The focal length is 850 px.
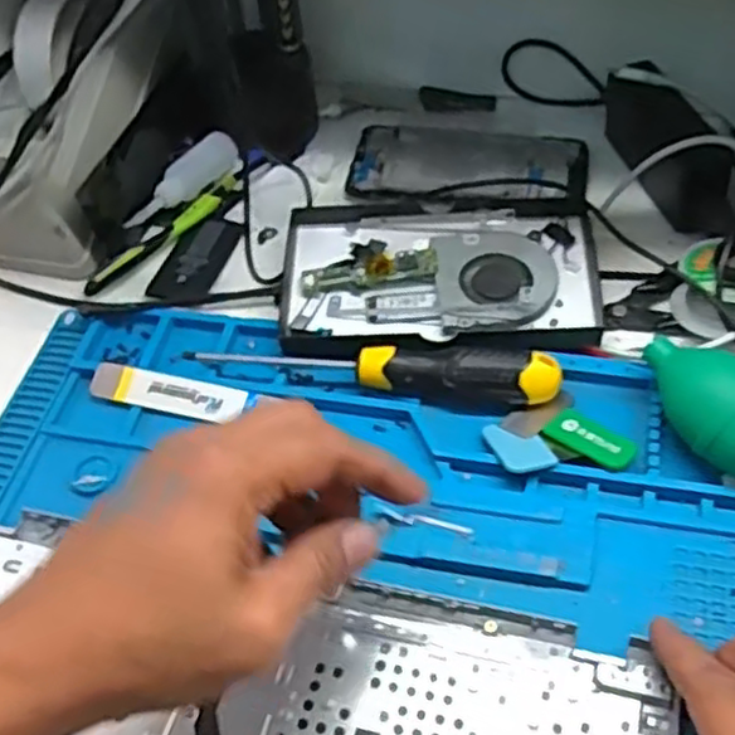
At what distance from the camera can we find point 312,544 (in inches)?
12.15

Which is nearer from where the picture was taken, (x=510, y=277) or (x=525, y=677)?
(x=525, y=677)

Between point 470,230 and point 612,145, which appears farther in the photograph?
point 612,145

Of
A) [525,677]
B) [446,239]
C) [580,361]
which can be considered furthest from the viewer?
[446,239]

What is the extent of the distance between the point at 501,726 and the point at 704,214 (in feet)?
1.07

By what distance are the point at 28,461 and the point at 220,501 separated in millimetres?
224

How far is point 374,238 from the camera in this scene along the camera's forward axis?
1.711 feet

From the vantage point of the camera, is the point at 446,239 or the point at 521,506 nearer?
the point at 521,506

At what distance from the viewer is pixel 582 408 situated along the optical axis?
0.45 meters

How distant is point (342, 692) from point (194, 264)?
0.29m

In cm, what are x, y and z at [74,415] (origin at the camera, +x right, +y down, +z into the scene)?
(-16.4, 2.8, 47.6)

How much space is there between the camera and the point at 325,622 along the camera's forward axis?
1.248 feet

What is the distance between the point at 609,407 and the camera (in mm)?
446

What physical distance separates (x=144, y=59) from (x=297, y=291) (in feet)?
0.67

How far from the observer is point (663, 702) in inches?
13.50

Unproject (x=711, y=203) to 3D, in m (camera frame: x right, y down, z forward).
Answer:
(0.204, -0.097, 0.504)

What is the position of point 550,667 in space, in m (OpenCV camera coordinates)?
(0.080, 0.130, 0.358)

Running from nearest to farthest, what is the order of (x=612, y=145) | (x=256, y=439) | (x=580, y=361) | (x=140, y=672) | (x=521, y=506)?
(x=140, y=672) < (x=256, y=439) < (x=521, y=506) < (x=580, y=361) < (x=612, y=145)

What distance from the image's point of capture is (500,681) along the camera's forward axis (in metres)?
0.36

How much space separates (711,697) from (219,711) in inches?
7.89

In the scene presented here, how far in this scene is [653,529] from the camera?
0.40m

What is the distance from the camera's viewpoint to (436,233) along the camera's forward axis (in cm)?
51.7

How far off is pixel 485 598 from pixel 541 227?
24.1cm
